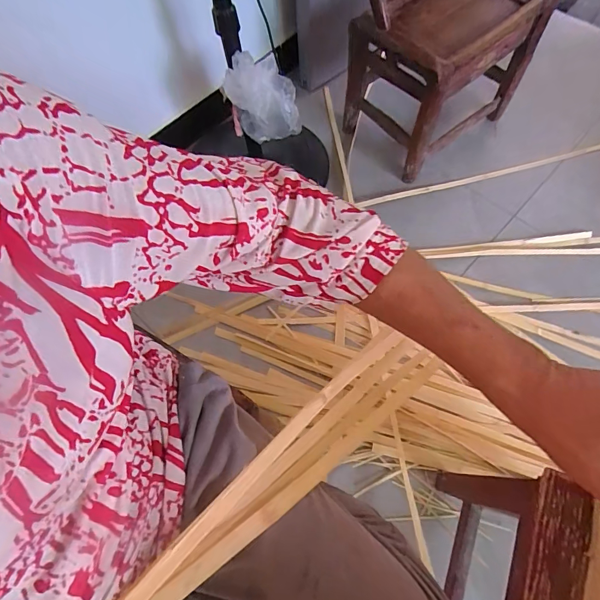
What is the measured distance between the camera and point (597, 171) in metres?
1.005

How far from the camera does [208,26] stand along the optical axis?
0.780 m

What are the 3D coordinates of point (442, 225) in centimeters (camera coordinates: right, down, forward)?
(36.3, -19.0, 100.2)

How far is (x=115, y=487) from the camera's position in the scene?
0.283 metres

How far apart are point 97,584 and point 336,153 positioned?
109.2 centimetres

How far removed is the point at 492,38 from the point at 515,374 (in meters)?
0.870

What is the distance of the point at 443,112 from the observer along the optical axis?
1.000 metres

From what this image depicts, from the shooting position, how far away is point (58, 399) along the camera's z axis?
225 millimetres

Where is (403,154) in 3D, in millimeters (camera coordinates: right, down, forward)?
(281, -397, 1072)

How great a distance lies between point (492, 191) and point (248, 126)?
0.630 m

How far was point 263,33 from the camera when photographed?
2.550 ft

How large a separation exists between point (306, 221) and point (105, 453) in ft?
0.726

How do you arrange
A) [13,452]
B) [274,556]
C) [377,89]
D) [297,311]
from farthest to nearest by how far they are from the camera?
[377,89] → [297,311] → [274,556] → [13,452]

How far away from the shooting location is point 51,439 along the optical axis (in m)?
0.228

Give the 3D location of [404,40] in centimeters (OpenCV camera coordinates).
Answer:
(22.5, -56.1, 84.9)

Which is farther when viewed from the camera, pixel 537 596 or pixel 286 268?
pixel 537 596

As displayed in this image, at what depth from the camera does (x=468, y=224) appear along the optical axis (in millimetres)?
990

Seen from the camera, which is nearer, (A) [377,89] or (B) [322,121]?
(A) [377,89]

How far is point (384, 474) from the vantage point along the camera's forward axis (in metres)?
0.750

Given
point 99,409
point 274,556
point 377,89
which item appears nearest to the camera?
point 99,409

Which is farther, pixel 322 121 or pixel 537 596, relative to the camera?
pixel 322 121

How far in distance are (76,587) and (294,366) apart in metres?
0.599

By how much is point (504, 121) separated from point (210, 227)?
1179mm
